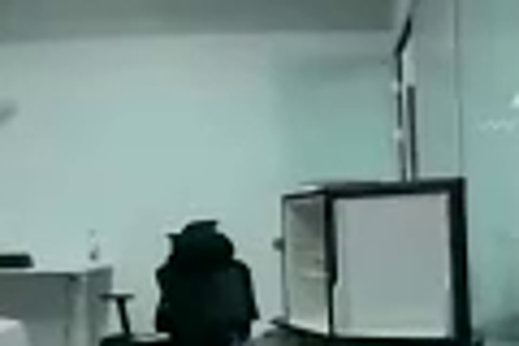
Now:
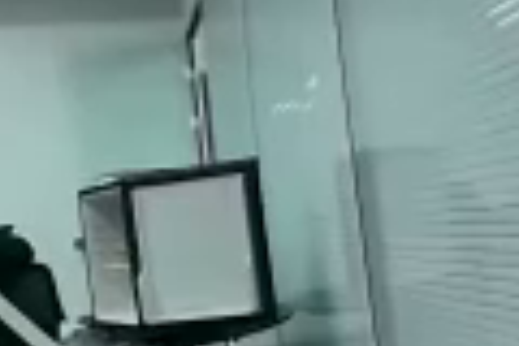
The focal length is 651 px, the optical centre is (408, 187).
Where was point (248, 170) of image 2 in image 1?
[454, 189]
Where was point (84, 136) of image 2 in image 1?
[292, 142]
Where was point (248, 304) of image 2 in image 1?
[442, 327]
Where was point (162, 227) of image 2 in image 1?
[361, 238]
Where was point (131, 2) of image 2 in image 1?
[344, 14]
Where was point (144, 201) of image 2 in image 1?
[346, 210]
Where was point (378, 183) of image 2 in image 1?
out of view
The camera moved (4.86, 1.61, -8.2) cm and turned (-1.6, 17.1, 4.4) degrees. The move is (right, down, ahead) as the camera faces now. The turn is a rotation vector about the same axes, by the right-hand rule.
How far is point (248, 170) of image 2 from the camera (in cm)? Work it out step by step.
In image 1: (454, 189)
Lens distortion: small
With the camera's turn undone = (454, 189) rotated by (1.6, -17.1, -4.4) degrees = (256, 175)
Shift in x = 256 − 248 = 8 px, too small to triangulate
Depth ≈ 174.2 cm
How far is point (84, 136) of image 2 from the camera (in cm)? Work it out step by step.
In image 1: (292, 142)
Lens distortion: too large to triangulate
Depth ≈ 399.3 cm
